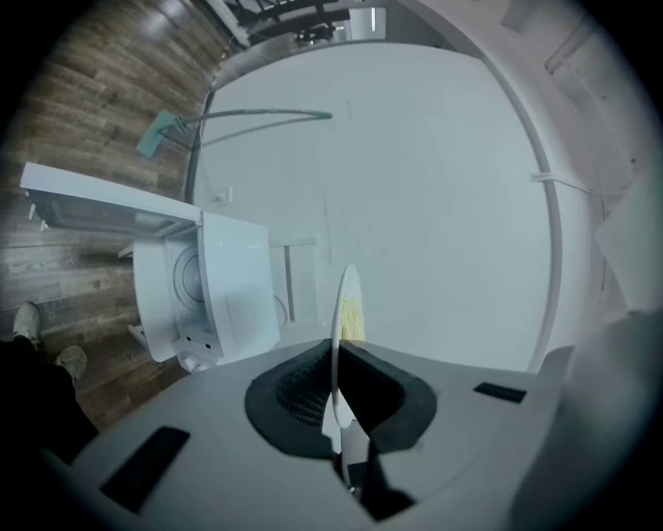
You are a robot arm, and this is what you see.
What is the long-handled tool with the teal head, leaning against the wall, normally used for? It is normally used for cleaning floors.
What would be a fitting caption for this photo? A gripper's wide-angle view of a white appliance with its door open in a room with a wood-look floor.
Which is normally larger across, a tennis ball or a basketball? A basketball is normally larger across than a tennis ball.
How far away from the viewer does the point at 373,168 sit, in centimeters? Digits only. 53.3
the depth at the point at 450,259, in centimeters? Digits only. 51.0
Quick one: how much further out is the point at 305,262 than the microwave at 212,297, in centimeters? Digits only. 28.6
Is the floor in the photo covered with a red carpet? No, the floor has brown wood-look planks.
What's the spatial distance between the microwave at 212,297 and the point at 373,168, in centimeters? Digits only. 65.5
